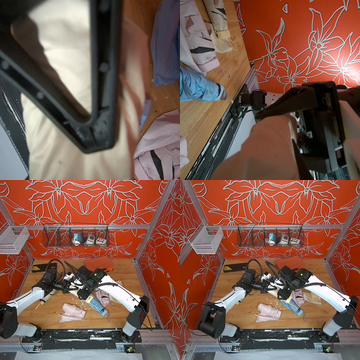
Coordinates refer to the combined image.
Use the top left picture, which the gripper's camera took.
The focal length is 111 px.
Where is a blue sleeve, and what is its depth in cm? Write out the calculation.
Pixel: (165, 43)
Endpoints: (150, 43), (176, 43)
Size in the image = 176 − 150 = 26 px
Physical size ≈ 5.4 cm
Depth = focal length × physical size ÷ size in the image = 111 × 5.4 ÷ 26 = 23.1 cm
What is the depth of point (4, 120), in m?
0.354
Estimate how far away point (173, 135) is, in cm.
24.1
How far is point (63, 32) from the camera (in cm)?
5.1
